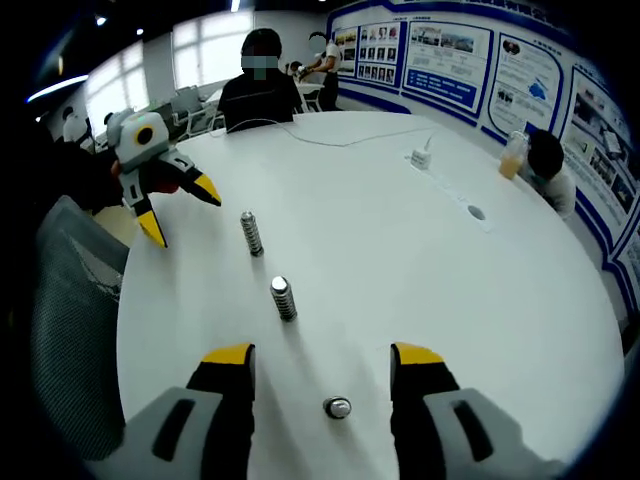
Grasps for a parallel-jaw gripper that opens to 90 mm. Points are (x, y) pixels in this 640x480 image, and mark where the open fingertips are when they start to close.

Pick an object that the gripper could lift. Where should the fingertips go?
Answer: [[255, 299], [317, 304]]

